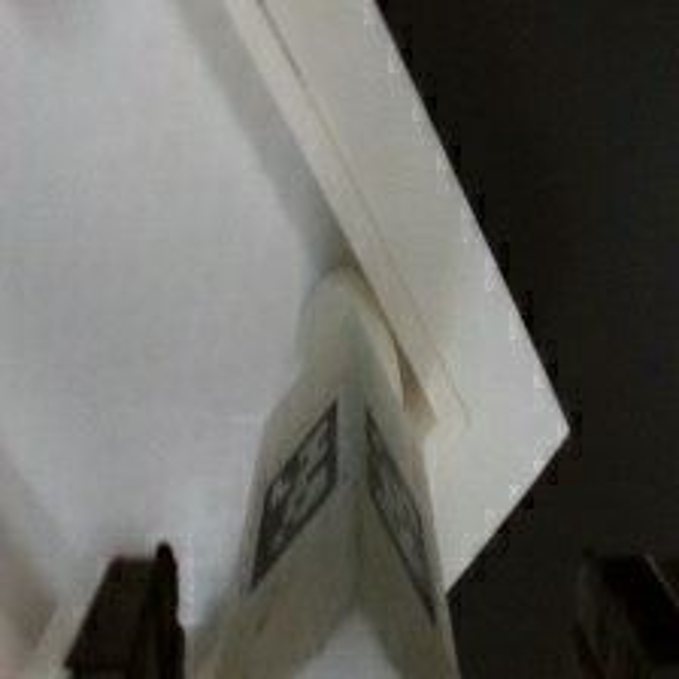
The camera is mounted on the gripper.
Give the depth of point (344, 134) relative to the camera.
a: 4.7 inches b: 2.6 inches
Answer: a
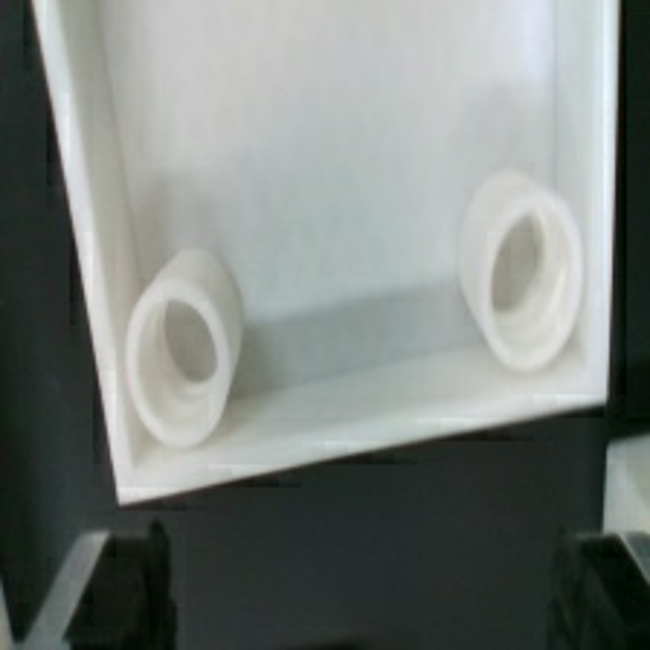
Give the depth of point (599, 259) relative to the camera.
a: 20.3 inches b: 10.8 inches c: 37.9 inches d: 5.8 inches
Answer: d
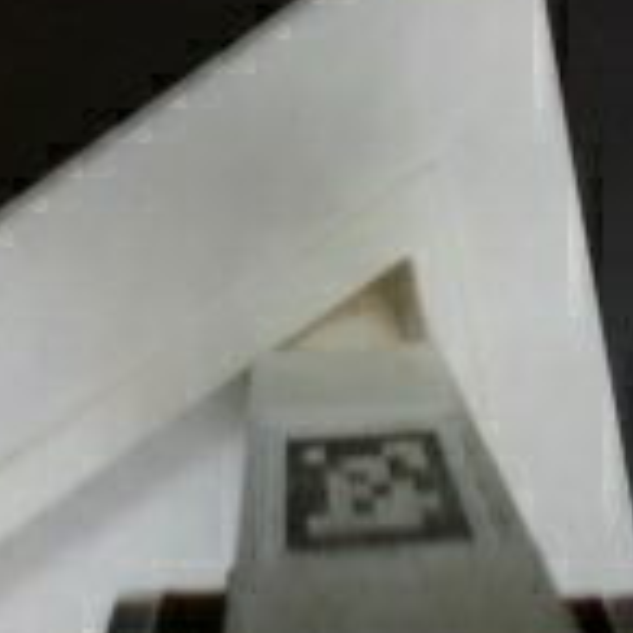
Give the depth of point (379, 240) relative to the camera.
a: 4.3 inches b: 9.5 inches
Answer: a
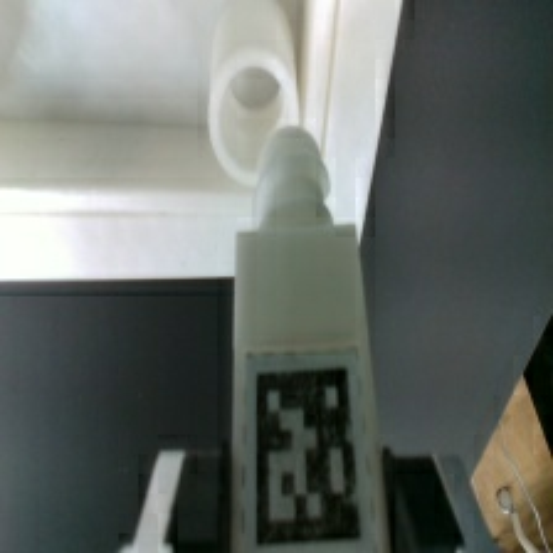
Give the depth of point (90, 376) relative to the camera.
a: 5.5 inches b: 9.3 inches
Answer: b
